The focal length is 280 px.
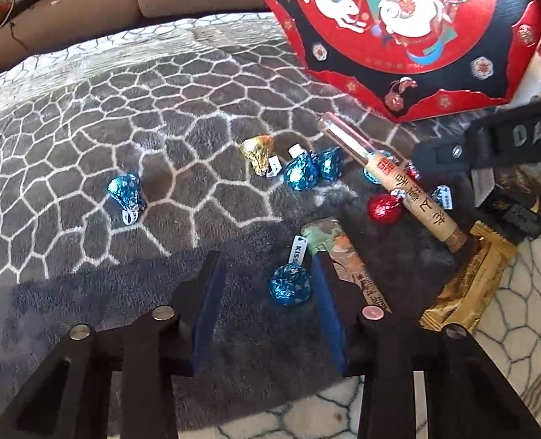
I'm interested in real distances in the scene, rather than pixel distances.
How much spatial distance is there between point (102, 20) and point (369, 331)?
3.071 ft

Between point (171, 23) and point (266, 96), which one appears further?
point (171, 23)

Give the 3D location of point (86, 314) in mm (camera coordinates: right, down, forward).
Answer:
(-97, 53, 122)

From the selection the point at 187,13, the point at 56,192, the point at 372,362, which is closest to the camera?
the point at 372,362

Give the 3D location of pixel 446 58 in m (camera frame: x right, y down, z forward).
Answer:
(0.126, -0.109, 0.148)

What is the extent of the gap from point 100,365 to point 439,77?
246mm

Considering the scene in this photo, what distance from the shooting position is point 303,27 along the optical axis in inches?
8.67

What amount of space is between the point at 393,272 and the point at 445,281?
37 mm

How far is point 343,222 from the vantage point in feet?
0.537

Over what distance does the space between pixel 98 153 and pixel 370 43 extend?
9.07 inches

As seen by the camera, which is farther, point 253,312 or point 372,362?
point 253,312

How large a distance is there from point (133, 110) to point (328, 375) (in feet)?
0.784

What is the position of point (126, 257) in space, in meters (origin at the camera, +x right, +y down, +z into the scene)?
(-0.079, 0.023, 0.143)

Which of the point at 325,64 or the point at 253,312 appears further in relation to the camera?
the point at 325,64

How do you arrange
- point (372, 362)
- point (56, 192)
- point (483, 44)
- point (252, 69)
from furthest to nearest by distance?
1. point (252, 69)
2. point (56, 192)
3. point (483, 44)
4. point (372, 362)

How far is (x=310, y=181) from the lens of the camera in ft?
0.566

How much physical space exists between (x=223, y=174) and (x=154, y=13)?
0.790 metres

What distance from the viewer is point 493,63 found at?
122mm

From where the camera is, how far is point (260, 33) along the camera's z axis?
12.11 inches

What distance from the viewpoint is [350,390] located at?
11.4cm

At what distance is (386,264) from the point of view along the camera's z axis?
0.493 feet

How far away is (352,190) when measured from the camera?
0.177m

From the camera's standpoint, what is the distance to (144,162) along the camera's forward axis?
180 millimetres
